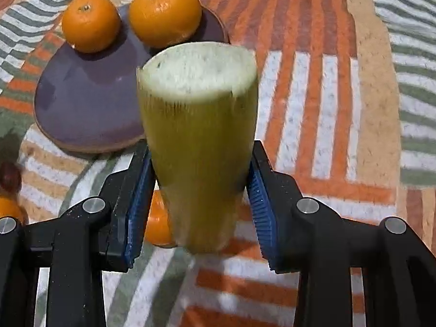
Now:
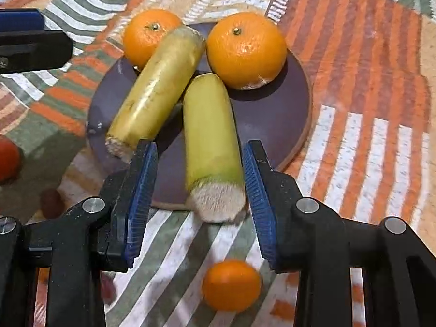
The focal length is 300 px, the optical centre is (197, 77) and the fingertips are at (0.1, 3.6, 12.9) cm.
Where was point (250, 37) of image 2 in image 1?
out of view
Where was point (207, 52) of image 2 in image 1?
[129, 19]
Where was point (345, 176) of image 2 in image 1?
[267, 105]
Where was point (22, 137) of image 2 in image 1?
out of view
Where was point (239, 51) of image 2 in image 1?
[153, 10]
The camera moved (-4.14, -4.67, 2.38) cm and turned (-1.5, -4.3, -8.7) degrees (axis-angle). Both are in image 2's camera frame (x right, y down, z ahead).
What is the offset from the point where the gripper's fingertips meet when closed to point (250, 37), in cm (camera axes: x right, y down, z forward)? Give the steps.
Same point in image 1: out of view, so can't triangulate
Depth by eye: about 22.8 cm
Right of the camera = (x - centre x) * depth / focal length = (250 - 197) * 22.8 / 300 = 4.0 cm
Down from the camera = (y - centre y) * depth / focal length = (37 - 77) * 22.8 / 300 = -3.0 cm
From the fingertips = (right, down, depth) - fingertips = (4.0, -3.0, 22.8) - (0.1, 3.6, 12.9) = (3.9, -6.6, 9.9) cm
Between the fingers? no
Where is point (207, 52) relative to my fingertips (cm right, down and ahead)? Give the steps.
Same point in image 1: (129, 19)
Lens distortion: small
With the camera's turn undone = (129, 19) rotated by (1.5, 4.3, 8.7) degrees = (162, 4)
Parallax in y = 4 - 52 = -48 px
Pixels from centre = 4 - 77 = -73 px
Depth = (focal length * move down - pixels from centre * move ahead) / parallax = (300 * (-4.67) - (-73) * 2.38) / (-48) = (-1401 - (-173.74)) / (-48) = -1227.26 / (-48) = 25.6 cm
Right of the camera = (x - centre x) * depth / focal length = (207 - 197) * 25.6 / 300 = 0.9 cm
Down from the camera = (y - centre y) * depth / focal length = (52 - 77) * 25.6 / 300 = -2.1 cm
From the fingertips = (right, down, depth) - fingertips = (0.9, -2.1, 25.6) - (0.1, 3.6, 12.9) = (0.8, -5.7, 12.7) cm
Between the fingers? no
